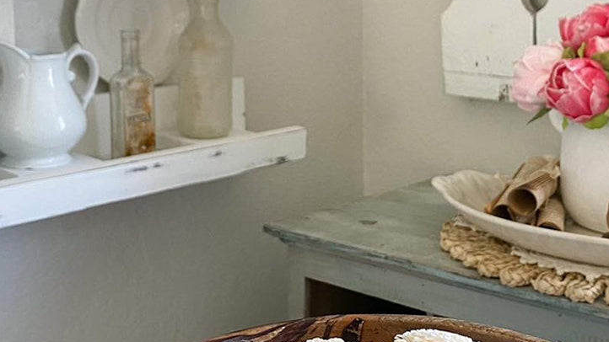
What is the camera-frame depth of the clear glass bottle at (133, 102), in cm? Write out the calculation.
Opposite edges: (129, 30), (134, 156)
Physical size across the view ≈ 16.3 cm
Size in the image = √((134 − 129)² + (156 − 30)²) = 126 px
Focal length ≈ 1010 px
Distance = focal length × physical size ÷ size in the image = 1010 × 16.3 ÷ 126 = 130.7 cm
